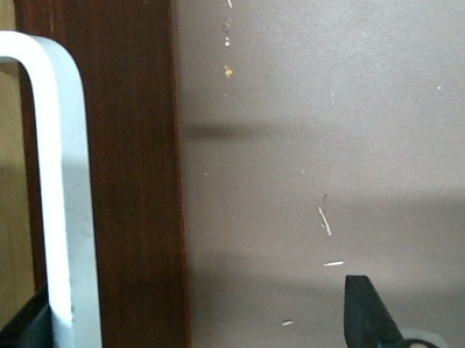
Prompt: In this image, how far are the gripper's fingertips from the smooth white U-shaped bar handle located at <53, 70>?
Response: 9.5 centimetres

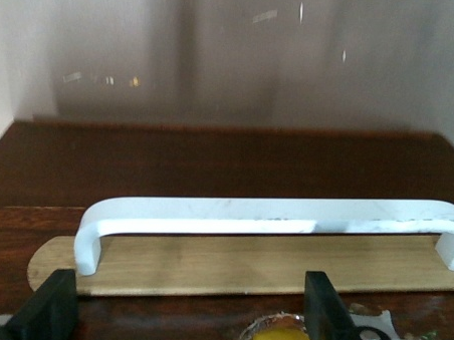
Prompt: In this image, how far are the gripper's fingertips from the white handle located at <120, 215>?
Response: 4.5 centimetres

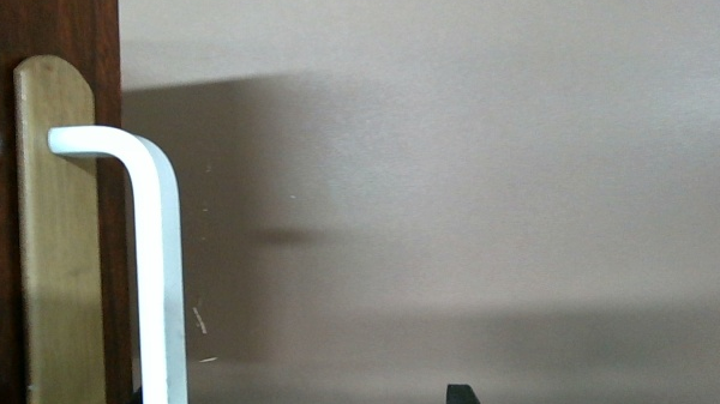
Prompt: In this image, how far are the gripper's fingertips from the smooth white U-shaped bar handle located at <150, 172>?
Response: 9.4 centimetres

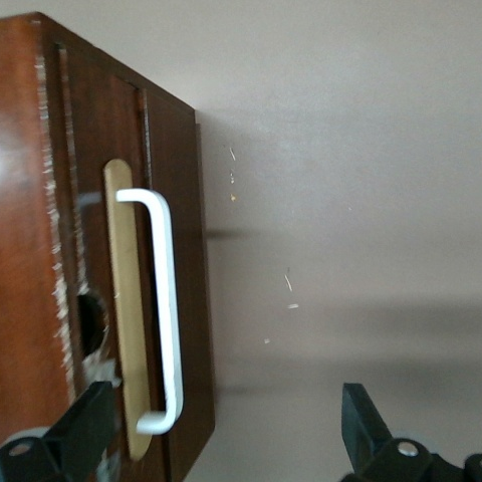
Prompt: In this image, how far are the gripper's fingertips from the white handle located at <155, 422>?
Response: 12.0 centimetres

